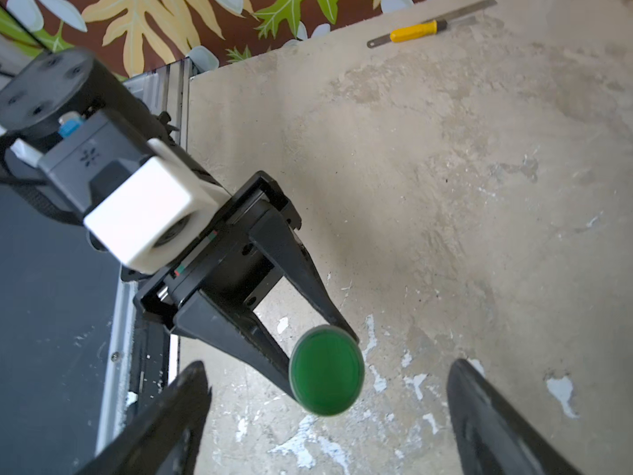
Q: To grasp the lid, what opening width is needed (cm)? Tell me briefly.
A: Maybe 3.3 cm.
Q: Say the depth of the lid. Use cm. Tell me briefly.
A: I'd estimate 12.9 cm.
